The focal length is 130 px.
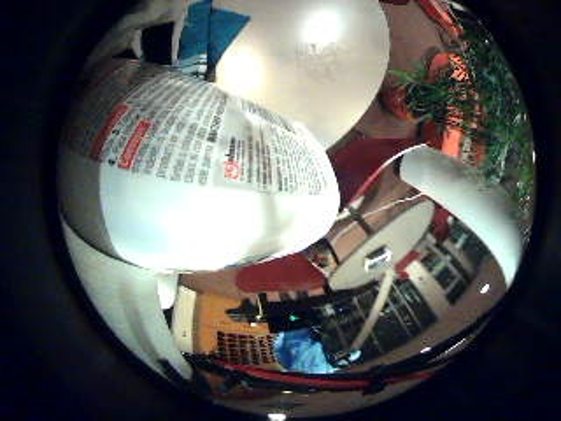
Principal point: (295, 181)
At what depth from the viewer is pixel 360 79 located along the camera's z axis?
0.252 meters

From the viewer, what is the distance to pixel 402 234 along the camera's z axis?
716 mm

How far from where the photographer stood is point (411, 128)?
134.1cm

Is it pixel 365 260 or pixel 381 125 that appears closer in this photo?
pixel 365 260

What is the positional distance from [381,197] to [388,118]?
1.323m

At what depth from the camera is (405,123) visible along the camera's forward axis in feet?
4.203

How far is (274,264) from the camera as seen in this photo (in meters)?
0.663

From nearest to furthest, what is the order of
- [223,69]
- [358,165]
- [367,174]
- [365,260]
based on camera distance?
[223,69] < [367,174] < [358,165] < [365,260]

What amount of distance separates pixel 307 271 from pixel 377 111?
1.503 metres

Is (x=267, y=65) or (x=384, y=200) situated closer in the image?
(x=267, y=65)

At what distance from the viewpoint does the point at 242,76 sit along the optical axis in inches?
8.11

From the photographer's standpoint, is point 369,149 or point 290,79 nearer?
point 290,79

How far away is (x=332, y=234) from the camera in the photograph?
2053mm

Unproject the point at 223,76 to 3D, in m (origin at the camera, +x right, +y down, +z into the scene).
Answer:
(-0.146, -0.194, 0.196)

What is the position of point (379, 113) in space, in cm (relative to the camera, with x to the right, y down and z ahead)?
(83.3, -64.3, 115.1)

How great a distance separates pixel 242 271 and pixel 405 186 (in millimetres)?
2769

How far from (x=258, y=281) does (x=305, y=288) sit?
0.277m

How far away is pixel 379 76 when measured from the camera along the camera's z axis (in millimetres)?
253

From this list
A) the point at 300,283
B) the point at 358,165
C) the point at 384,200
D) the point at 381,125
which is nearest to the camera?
the point at 358,165

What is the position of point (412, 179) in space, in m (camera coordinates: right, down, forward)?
(1.314, 0.047, 1.219)

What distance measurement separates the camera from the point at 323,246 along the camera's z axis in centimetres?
155.4

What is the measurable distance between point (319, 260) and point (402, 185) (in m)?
1.912

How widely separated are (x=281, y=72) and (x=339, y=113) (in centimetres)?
15.1
